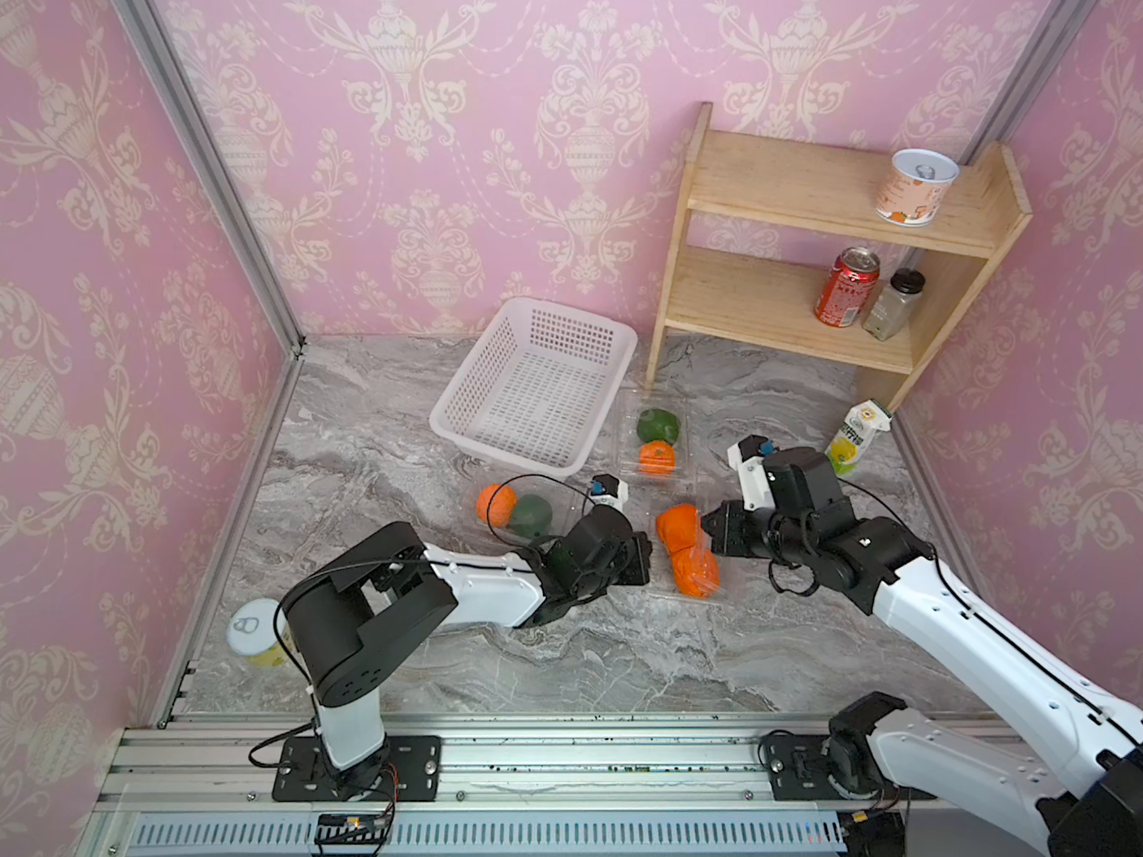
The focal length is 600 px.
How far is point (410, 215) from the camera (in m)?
1.049
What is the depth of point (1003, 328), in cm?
92.0
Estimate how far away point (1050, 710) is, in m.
0.433
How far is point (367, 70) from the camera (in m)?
0.861
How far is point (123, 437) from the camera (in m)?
0.781
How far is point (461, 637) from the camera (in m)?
0.862
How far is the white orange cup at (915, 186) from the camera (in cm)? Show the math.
Edge pixels: (896, 225), (934, 148)
Physical span: about 10.6 cm
Apparent span = sqrt((934 - 896)^2 + (225 - 148)^2) = 86 px
Depth = focal length * physical span / apparent span = 600 * 10.6 / 86 = 74.0 cm
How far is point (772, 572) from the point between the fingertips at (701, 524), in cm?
12.8
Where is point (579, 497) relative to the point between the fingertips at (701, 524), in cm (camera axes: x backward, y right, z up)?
1.5, -16.7, 3.9
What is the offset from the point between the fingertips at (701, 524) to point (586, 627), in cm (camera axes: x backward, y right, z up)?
-5.1, -15.3, -15.9
